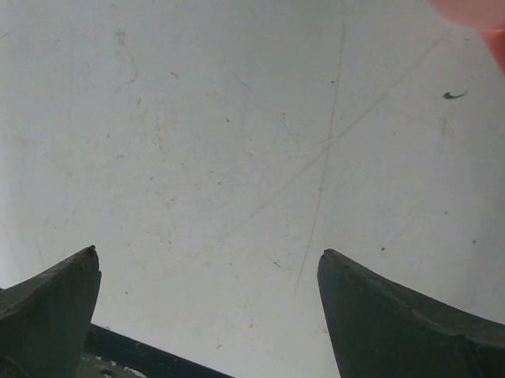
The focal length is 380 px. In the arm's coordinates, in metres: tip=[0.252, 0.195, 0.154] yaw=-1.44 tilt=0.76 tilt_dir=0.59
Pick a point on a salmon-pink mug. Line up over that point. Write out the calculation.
Salmon-pink mug: pixel (493, 17)
Where the gripper would land: (285, 194)
Gap right in the picture: about 0.102 m
Gap up in the picture: about 0.098 m
Picture right, in the arm's axes = (cos(yaw), sin(yaw)) = (cos(-1.44), sin(-1.44)) = (0.130, -0.991)
Picture up, in the arm's axes = (-sin(yaw), cos(yaw)) = (0.991, 0.130)
Move = gap right * picture right + gap up * picture up = 0.102 * (0.130, -0.991) + 0.098 * (0.991, 0.130) = (0.110, -0.088) m
Goal = tip + move = (0.252, 0.195) + (0.110, -0.088) = (0.362, 0.107) m
Length of the move = sqrt(0.110^2 + (-0.088)^2) = 0.141 m
Already lined up (within 0.02 m)? 0.141 >= 0.02, so no
